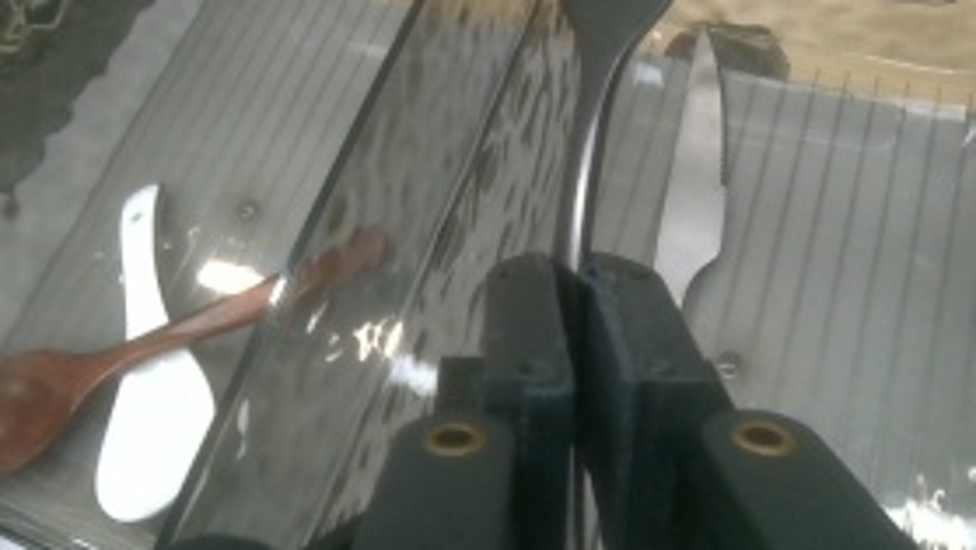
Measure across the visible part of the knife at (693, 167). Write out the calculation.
Physical span ≈ 1.9 cm
Edge pixels: (672, 163), (727, 174)
Span in the image = √((727 − 672)² + (174 − 163)²) = 56 px
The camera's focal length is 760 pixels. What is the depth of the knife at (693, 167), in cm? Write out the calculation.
Distance = focal length × physical span / span in the image = 760 × 1.9 / 56 = 25.8 cm
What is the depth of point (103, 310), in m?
0.288
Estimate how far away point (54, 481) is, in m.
0.259
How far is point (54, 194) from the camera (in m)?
0.299
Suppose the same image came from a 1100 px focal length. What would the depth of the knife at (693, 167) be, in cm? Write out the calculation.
Distance = focal length × physical span / span in the image = 1100 × 1.9 / 56 = 37.3 cm
